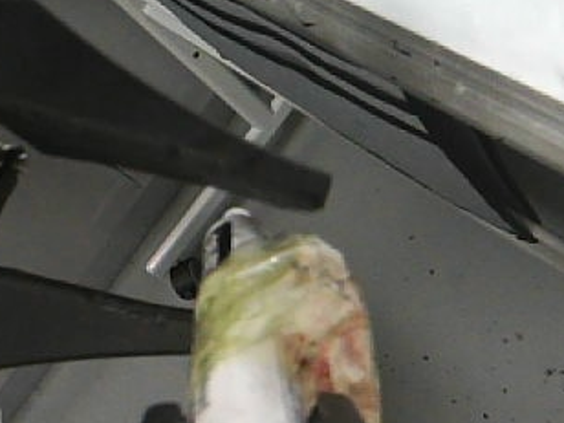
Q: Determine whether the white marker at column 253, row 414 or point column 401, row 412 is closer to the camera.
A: white marker at column 253, row 414
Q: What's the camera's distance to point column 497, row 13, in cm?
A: 27.0
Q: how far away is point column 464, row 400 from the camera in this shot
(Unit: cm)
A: 111.8
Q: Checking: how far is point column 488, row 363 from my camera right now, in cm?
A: 111.8
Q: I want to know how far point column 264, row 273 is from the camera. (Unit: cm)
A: 13.5
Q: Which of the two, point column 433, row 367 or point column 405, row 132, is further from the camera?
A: point column 433, row 367
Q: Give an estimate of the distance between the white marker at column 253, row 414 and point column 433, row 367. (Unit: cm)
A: 108.2
